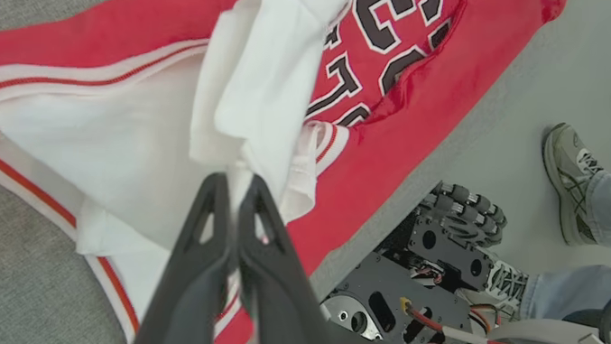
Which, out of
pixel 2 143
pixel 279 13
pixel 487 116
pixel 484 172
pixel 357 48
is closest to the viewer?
pixel 279 13

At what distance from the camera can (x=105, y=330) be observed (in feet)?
0.653

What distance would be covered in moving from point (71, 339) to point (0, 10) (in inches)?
5.92

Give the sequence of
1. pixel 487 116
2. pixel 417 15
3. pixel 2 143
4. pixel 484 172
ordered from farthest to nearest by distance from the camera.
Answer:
pixel 484 172 → pixel 487 116 → pixel 417 15 → pixel 2 143

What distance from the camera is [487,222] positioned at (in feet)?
2.123

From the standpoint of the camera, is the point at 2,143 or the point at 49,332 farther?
the point at 49,332

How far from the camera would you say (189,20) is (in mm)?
207

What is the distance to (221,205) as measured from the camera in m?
0.093

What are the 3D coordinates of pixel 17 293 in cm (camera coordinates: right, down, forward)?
(-12.4, 5.4, 17.3)

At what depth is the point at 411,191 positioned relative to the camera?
34.6 centimetres

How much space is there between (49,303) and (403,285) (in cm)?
52.4

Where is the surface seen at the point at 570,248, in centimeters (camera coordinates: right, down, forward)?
(62.3, 18.2, 117.9)

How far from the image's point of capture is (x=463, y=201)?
63.6 centimetres

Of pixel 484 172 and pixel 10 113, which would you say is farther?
pixel 484 172

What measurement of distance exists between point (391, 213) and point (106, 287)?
209 millimetres

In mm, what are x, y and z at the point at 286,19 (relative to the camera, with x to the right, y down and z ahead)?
(-6, -47, 137)

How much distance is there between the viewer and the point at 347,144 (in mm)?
272

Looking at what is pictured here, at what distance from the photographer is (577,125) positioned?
1.211 metres

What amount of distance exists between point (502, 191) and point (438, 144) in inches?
30.05

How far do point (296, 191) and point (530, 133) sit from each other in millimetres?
1013

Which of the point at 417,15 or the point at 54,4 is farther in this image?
the point at 417,15

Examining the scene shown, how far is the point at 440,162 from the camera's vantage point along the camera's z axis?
1.180 ft

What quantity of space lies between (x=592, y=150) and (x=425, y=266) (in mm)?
845
